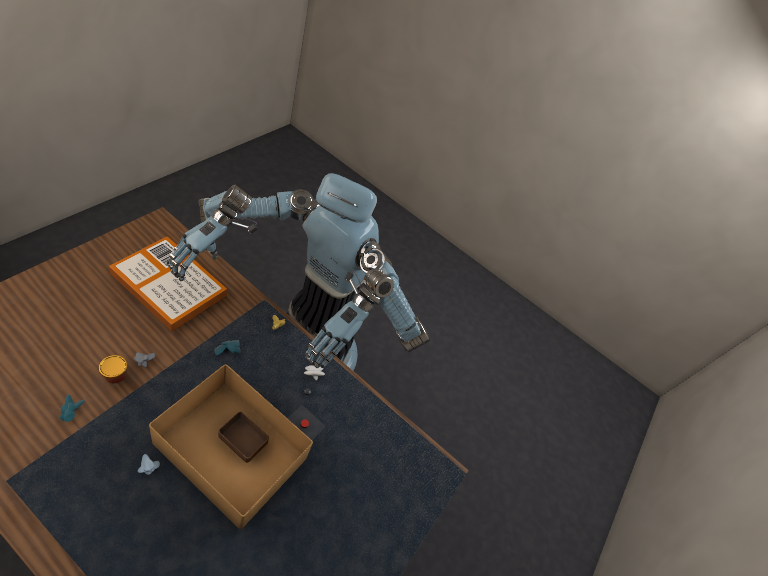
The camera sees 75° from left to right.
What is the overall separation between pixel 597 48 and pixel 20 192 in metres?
3.031

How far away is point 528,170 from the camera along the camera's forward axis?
3058 millimetres

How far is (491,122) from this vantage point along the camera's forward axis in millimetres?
3042

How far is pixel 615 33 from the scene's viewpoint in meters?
2.426

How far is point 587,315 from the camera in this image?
3335mm

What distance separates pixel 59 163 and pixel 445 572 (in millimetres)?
2830

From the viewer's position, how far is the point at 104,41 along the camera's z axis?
244.9cm

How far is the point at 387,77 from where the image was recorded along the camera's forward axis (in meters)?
3.318

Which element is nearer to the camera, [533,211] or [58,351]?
[58,351]

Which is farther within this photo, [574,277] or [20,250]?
[574,277]

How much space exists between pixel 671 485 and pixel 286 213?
2190 millimetres

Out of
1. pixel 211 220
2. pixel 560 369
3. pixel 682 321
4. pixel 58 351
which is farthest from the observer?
pixel 560 369

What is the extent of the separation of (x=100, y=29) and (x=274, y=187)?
4.613 ft

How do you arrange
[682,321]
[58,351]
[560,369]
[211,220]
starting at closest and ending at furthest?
[211,220] < [58,351] < [682,321] < [560,369]

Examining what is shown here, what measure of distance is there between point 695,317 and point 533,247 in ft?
3.323

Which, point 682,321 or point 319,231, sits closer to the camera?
point 319,231

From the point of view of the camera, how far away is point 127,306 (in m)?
1.881

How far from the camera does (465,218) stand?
352.6 centimetres

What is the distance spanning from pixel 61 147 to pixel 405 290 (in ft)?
6.845

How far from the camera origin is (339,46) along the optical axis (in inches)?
134.64

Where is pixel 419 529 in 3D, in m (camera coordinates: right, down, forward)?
(0.117, 0.798, 1.659)

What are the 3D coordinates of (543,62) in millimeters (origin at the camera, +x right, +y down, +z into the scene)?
(855, -1208, 2690)

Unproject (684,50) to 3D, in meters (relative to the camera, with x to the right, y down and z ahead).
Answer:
(1.377, -1.088, 2.300)
